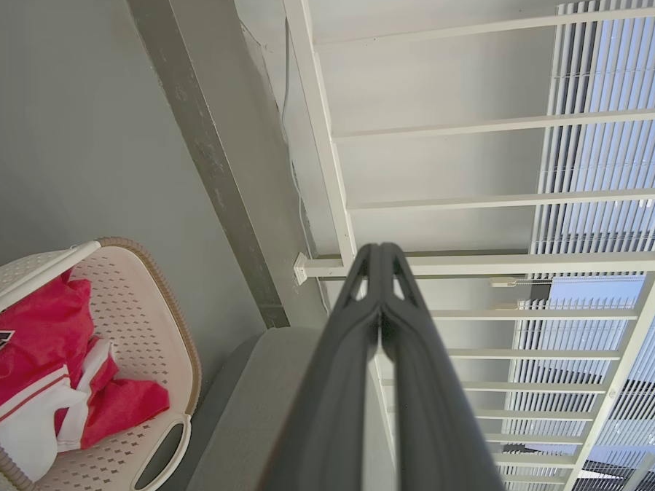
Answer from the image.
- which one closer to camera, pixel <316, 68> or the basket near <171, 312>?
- The basket near <171, 312> is closest.
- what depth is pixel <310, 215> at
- I'd estimate 1197 mm.
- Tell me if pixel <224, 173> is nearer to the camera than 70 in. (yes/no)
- Yes
